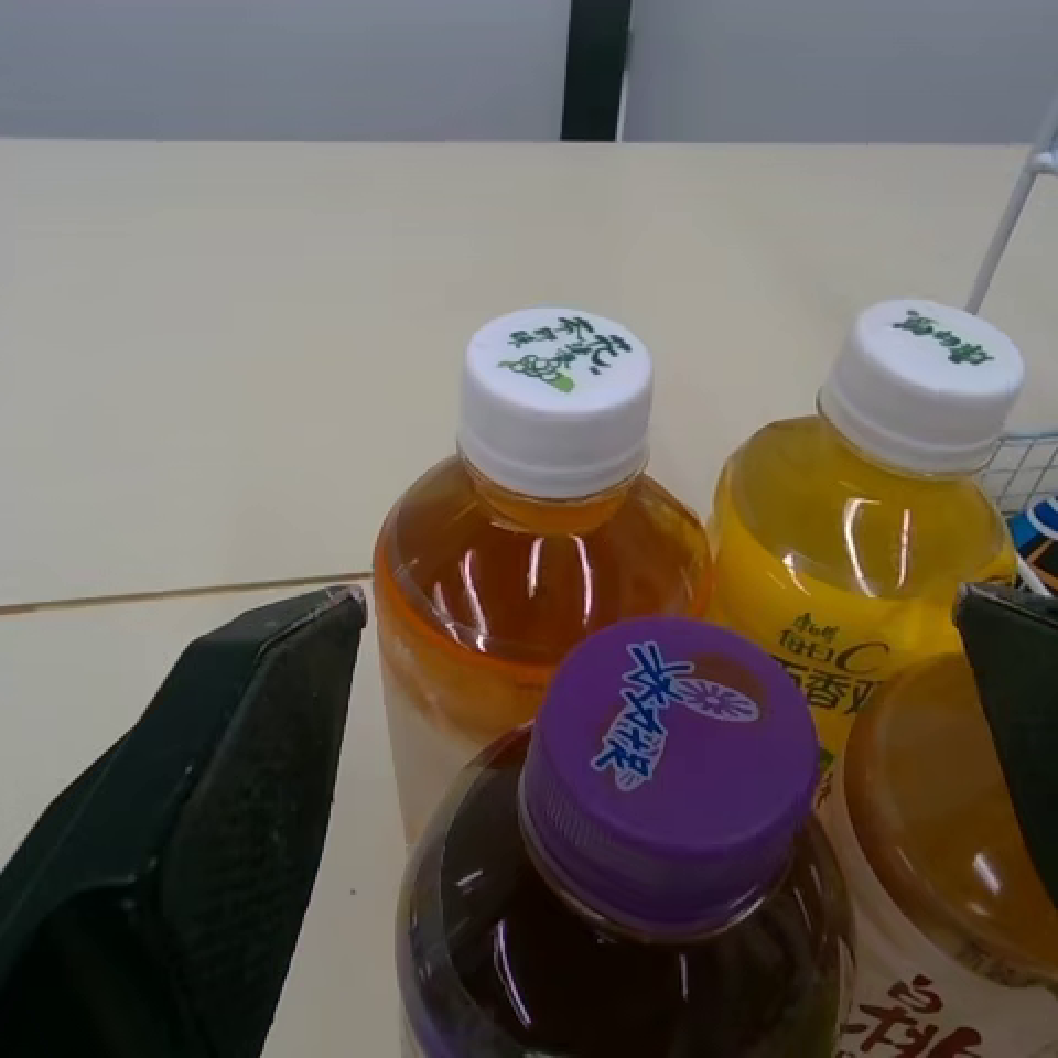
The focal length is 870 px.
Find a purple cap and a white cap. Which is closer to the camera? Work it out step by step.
Purple cap: at (671, 772), depth ≈ 8.1 cm
White cap: at (922, 386), depth ≈ 13.5 cm
Depths: 8.1 < 13.5
Closer to the camera: purple cap
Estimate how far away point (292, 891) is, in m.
0.077
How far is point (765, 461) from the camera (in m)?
0.165
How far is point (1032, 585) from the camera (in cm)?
24.8
